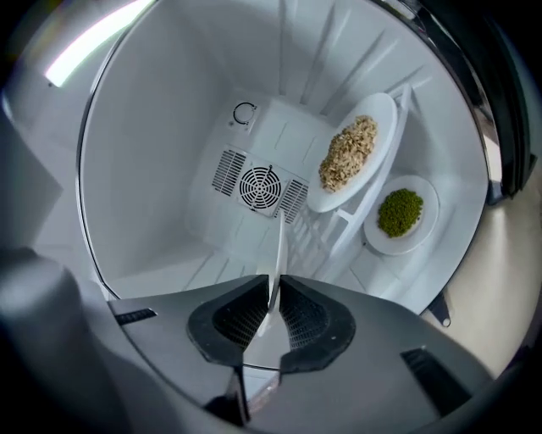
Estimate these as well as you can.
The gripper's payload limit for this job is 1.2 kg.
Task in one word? Loading
Find the depth of point column 192, row 281. (Unit: inches) Roughly 7.3 inches from the viewpoint.
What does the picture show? A black-jawed gripper reaches into a white, fridge-like compartment holding two white plates of food, one tan and one green.
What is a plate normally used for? A plate is normally used to hold or serve food.
I want the one farther from the camera, the shelved food plate @ column 351, row 161 or point column 292, row 197. Point column 292, row 197, I'd say.
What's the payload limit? 1.2 kg
